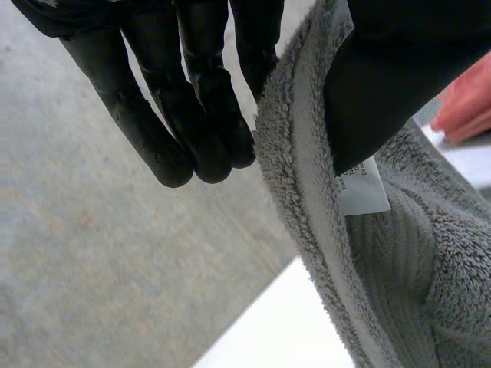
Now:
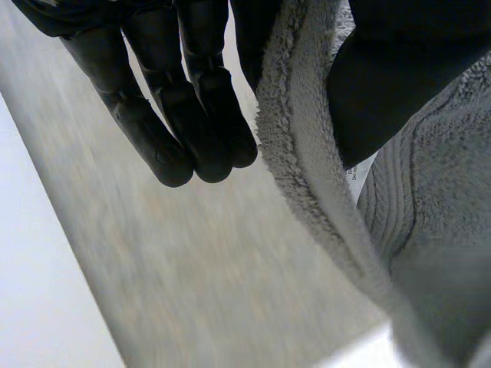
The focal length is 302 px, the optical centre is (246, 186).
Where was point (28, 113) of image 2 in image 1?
out of view
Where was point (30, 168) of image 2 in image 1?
out of view
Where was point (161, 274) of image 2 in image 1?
[45, 326]
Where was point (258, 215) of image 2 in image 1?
[129, 252]
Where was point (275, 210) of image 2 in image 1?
[143, 244]
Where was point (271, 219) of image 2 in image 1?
[141, 252]
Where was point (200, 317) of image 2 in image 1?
[92, 352]
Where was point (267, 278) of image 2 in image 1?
[146, 301]
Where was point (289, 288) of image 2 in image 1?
[166, 304]
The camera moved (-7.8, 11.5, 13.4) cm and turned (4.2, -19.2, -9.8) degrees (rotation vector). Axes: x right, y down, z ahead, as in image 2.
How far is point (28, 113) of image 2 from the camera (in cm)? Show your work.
Same point in image 1: out of view, so can't triangulate
Estimated depth ~ 59.8 cm
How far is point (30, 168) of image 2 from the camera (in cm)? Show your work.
Same point in image 1: out of view, so can't triangulate
Estimated depth ~ 56.7 cm
